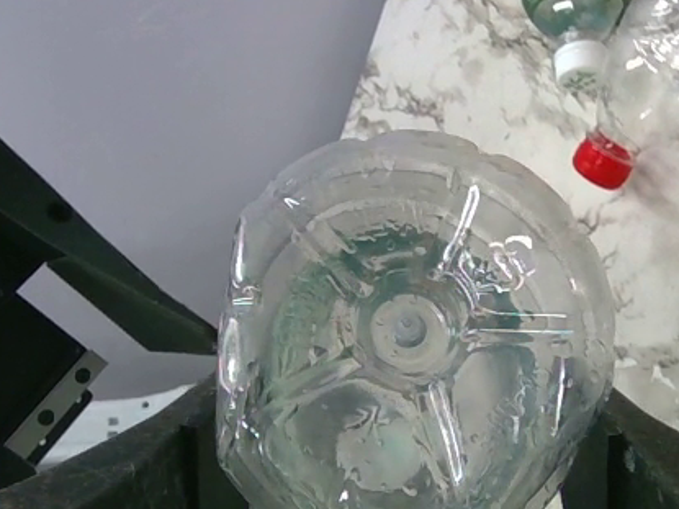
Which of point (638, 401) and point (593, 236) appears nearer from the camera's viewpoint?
point (638, 401)

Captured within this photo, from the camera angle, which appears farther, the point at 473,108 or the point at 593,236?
the point at 473,108

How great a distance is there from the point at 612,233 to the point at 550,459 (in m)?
0.333

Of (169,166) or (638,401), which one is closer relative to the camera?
(638,401)

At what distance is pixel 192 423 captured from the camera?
10.7cm

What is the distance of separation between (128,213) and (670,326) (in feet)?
1.934

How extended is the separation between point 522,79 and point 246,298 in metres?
0.443

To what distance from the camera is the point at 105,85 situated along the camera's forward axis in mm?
727

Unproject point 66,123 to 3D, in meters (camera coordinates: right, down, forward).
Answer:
(-0.259, -0.125, 0.731)

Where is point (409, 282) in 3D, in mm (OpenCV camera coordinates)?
(11, 4, 109)

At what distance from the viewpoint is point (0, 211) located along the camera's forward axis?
0.259 m

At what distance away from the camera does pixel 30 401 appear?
0.282 meters

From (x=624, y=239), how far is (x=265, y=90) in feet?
1.559

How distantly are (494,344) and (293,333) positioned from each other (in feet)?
0.102

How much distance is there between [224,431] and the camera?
11.1 cm

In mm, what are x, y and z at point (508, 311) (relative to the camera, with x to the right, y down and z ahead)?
(26, 9, 108)

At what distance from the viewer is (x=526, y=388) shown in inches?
4.18

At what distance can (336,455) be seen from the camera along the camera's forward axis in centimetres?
10.9

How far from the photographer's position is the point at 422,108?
629 millimetres

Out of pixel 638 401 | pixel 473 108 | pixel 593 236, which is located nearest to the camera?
pixel 638 401

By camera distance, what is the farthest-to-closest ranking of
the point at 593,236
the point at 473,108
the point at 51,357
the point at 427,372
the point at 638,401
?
the point at 473,108, the point at 593,236, the point at 638,401, the point at 51,357, the point at 427,372

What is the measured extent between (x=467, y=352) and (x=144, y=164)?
707 mm

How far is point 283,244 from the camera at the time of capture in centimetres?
11.0
